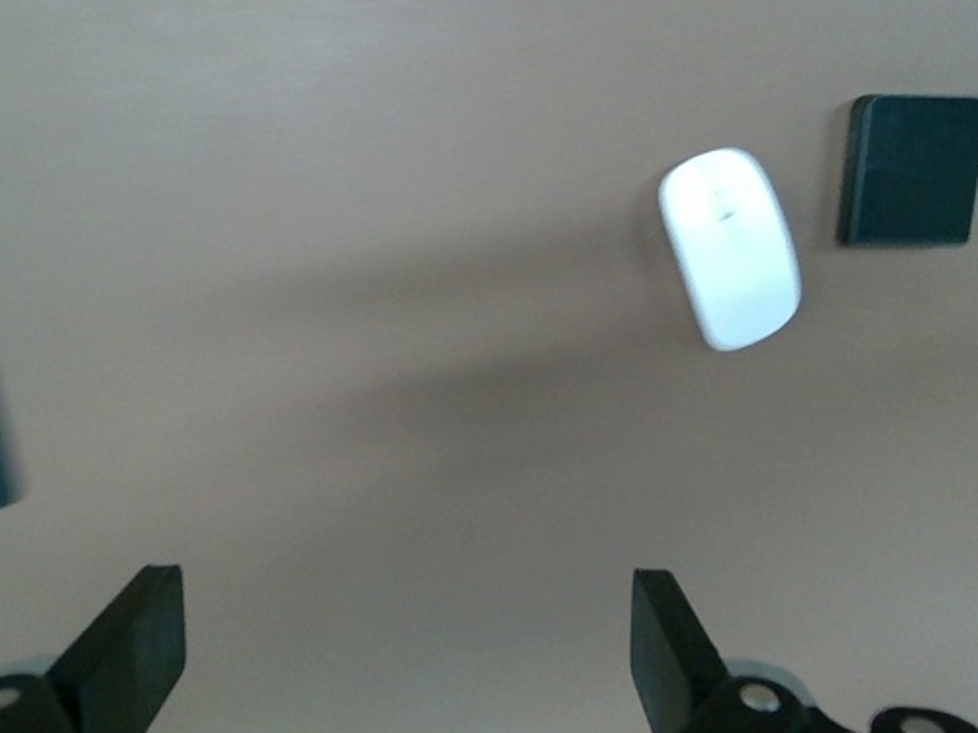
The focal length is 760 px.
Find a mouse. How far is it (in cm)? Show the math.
Position in the image: (730, 247)
Edges: (700, 153), (765, 338)
Size in the image = √((765 − 700)² + (338 − 153)²) = 196 px
True size ≈ 11.0 cm
Distance from the camera = focal length × true size ÷ size in the image = 760 × 11.0 ÷ 196 = 42.7 cm
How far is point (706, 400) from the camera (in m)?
0.453
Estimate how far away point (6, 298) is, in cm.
39.7
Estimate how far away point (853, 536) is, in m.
0.486
